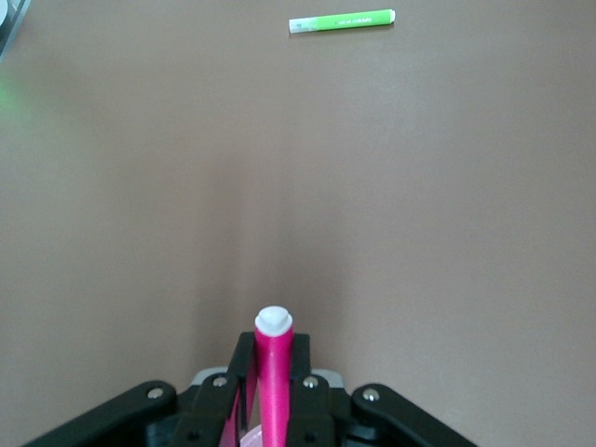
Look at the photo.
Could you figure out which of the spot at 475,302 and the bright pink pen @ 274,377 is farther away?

spot at 475,302

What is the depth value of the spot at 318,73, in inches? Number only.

17.0

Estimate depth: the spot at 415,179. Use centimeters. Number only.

36.5

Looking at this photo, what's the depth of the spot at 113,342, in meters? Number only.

0.341

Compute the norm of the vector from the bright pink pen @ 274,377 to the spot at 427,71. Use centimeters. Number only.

39.5

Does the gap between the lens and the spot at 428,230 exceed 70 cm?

No.

